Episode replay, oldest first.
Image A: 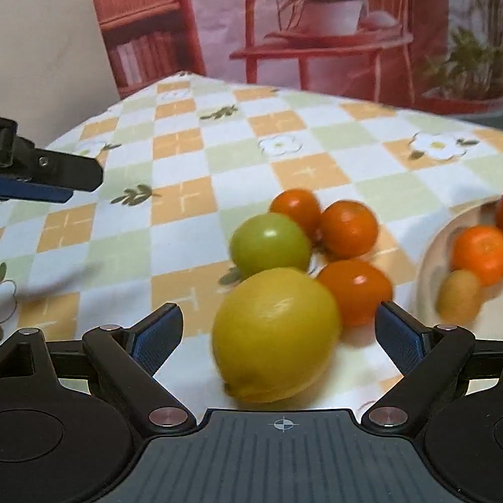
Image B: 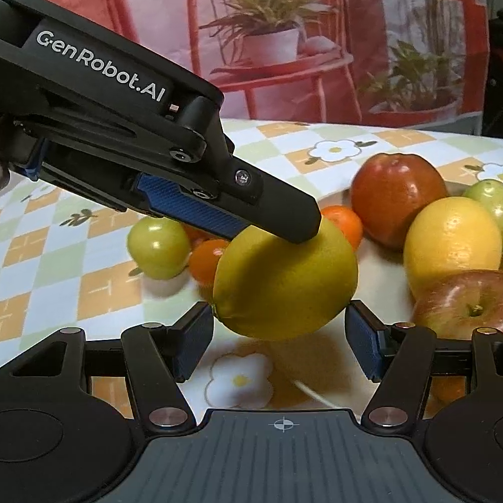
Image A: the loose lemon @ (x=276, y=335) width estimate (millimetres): 60
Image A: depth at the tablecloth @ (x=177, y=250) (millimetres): 261
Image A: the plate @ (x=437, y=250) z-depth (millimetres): 205
